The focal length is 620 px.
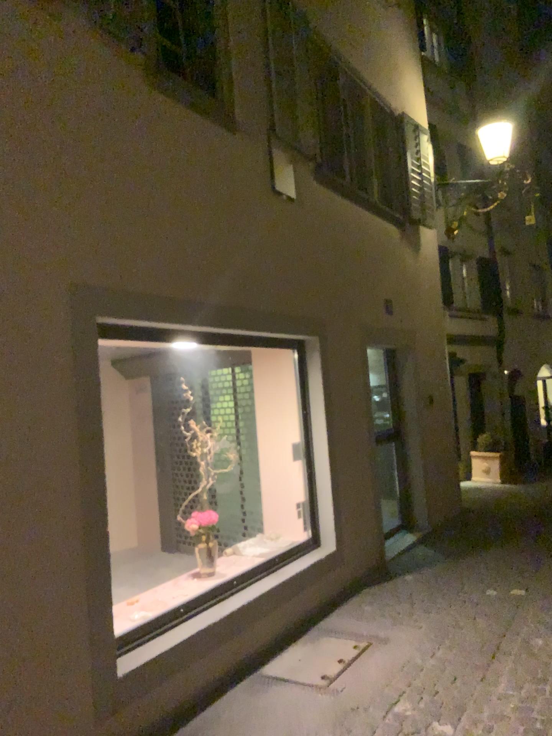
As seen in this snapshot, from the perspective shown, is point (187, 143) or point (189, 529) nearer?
point (187, 143)

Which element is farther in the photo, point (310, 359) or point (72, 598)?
point (310, 359)

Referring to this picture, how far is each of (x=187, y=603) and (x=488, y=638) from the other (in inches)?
75.5

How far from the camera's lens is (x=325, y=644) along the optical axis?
3.92 metres

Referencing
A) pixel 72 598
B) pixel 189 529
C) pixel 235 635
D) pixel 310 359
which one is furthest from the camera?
pixel 310 359

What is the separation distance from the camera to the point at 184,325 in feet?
12.1

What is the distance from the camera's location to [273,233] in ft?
15.2

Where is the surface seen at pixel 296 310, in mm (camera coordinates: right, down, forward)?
(164, -380, 4746)

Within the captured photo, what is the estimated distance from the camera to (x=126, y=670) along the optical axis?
2.98 meters

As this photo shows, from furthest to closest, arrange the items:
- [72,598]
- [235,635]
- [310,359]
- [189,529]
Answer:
1. [310,359]
2. [189,529]
3. [235,635]
4. [72,598]

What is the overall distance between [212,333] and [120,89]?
4.99 feet

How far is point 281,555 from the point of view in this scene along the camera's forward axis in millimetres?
4477

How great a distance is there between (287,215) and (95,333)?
222 cm

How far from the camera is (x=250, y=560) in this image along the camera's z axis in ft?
13.9

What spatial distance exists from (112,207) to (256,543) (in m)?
2.82

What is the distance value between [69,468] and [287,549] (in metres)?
2.28

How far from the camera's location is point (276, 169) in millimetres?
4738

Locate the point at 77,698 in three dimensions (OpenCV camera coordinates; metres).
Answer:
(-0.86, 1.47, 2.69)

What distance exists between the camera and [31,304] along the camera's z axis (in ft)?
8.69

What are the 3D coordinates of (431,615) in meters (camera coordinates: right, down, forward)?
(1.09, 1.78, 4.32)

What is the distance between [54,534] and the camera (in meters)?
2.66

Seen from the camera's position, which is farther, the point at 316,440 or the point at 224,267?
the point at 316,440

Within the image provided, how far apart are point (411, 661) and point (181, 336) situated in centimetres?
236
